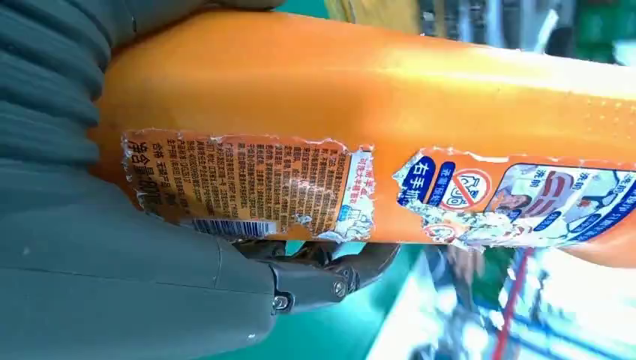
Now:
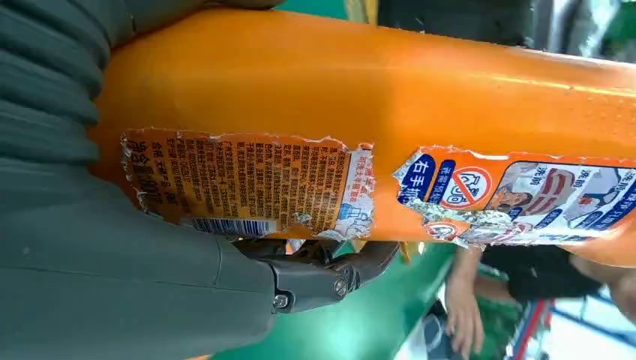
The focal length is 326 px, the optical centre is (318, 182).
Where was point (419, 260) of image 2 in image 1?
hidden
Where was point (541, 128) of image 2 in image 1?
moved
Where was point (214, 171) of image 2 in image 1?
moved
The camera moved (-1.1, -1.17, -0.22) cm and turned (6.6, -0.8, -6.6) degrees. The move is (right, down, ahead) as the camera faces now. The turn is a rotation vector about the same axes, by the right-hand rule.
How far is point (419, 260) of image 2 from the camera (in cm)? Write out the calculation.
Match in image 1: hidden, so can't triangulate
Depth by eye ≈ 72.4 cm
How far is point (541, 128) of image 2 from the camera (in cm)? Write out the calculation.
Match in image 1: it moved, so can't triangulate
Depth by eye ≈ 10.6 cm
